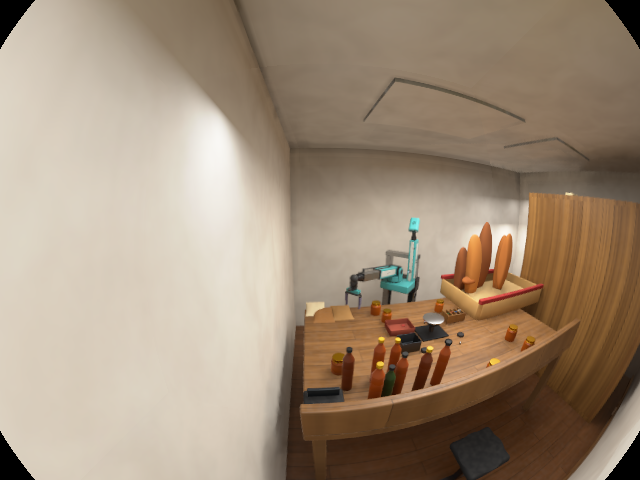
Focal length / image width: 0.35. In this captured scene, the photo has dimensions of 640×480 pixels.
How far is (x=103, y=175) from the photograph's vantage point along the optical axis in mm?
176

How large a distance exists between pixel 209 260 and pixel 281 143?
1.787 meters

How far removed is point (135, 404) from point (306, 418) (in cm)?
83.1

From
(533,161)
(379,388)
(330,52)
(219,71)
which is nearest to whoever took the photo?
(219,71)

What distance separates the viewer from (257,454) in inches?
24.28

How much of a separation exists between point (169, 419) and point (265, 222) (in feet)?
3.708

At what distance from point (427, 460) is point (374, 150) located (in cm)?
368.2

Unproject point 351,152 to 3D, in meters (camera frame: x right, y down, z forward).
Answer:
(0.447, -1.242, 3.003)

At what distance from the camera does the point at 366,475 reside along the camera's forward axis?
3.365 feet

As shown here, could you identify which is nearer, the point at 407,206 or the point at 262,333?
the point at 262,333

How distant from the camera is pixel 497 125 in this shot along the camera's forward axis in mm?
1307

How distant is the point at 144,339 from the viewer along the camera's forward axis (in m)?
0.241

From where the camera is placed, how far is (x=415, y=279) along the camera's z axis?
243.7cm

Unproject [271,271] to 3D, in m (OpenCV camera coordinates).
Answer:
(-0.320, 0.208, 1.451)

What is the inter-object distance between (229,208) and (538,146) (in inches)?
113.90

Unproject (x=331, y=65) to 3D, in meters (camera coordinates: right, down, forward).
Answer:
(0.060, -0.913, 0.928)

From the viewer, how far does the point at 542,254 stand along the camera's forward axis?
69.47 inches

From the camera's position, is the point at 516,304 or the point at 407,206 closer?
the point at 516,304

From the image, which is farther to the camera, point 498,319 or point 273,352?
point 498,319

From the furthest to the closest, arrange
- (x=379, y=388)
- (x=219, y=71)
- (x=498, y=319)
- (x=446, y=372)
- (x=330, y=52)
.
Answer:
(x=498, y=319)
(x=446, y=372)
(x=379, y=388)
(x=330, y=52)
(x=219, y=71)

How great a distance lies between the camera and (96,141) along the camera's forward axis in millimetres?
152

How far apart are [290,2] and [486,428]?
8.304 feet

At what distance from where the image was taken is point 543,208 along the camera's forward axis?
67.91 inches
